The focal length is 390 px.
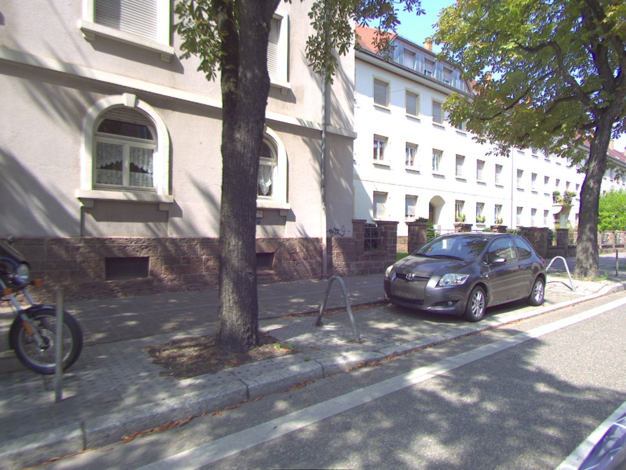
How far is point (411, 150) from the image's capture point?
2300cm

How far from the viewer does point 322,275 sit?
10683 mm

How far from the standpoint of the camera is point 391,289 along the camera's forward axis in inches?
277

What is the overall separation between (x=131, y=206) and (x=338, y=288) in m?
4.64

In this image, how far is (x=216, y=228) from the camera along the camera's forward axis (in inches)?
348

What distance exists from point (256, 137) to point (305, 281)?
5575 millimetres

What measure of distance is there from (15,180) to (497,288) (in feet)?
28.2

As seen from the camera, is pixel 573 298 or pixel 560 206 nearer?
pixel 573 298

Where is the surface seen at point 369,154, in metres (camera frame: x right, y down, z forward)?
(3.02, -4.12, 20.54)

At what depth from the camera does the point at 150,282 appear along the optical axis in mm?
7904

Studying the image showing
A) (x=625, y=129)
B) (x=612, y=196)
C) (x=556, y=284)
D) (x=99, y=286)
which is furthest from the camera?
(x=612, y=196)

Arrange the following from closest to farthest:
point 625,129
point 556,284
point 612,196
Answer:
point 556,284 < point 625,129 < point 612,196

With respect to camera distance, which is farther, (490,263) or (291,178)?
(291,178)

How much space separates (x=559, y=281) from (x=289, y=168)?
8.44 m

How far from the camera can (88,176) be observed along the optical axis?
7211 mm

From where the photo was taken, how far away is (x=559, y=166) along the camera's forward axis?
36404 mm

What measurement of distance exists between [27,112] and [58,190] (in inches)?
51.9

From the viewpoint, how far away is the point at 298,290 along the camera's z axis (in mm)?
8428

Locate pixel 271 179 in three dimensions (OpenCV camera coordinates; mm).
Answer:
(-1074, -1371, 10015)

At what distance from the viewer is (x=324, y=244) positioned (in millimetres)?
10660

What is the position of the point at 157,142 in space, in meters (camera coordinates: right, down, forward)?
(-3.29, -1.88, 8.20)

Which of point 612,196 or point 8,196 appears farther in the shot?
point 612,196

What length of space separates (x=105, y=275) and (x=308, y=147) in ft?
18.9
